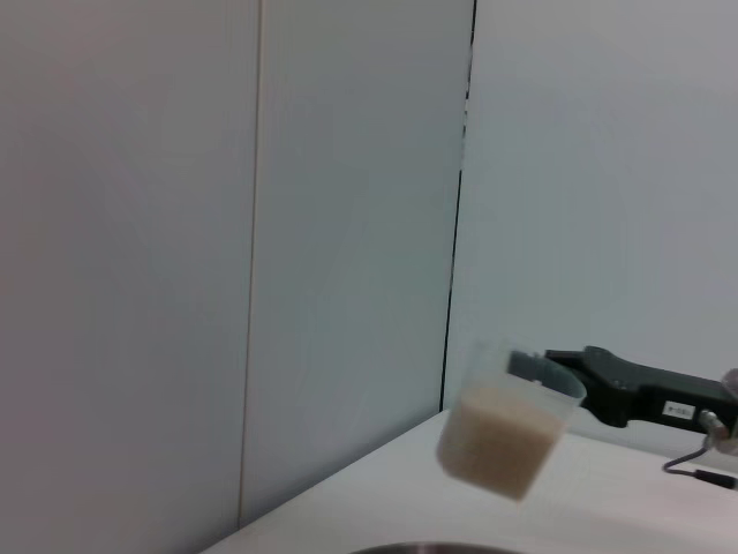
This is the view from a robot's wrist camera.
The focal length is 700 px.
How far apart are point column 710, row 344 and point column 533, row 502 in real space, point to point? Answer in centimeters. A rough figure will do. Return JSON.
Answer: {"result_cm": 29}
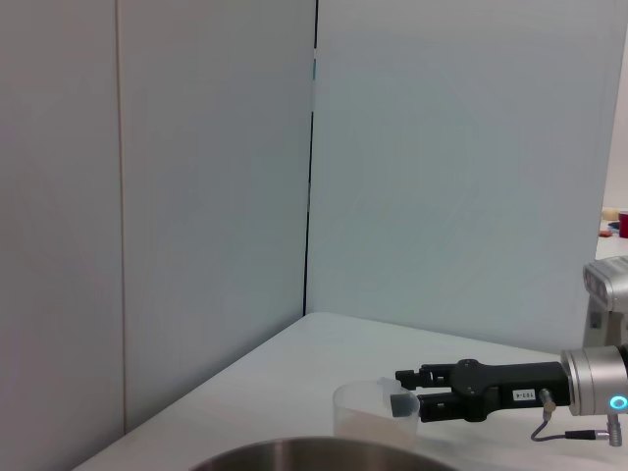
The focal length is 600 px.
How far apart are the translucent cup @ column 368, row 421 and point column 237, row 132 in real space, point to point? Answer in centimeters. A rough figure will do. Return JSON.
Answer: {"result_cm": 37}
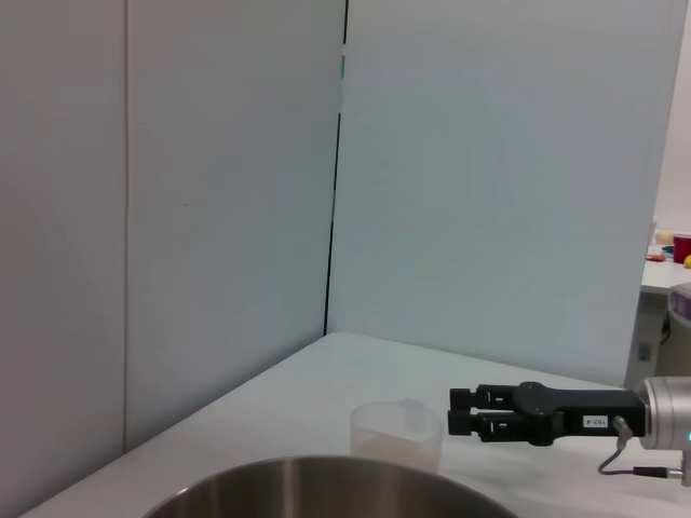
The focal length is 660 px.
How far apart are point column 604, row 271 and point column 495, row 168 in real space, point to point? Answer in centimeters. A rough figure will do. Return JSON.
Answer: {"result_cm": 18}
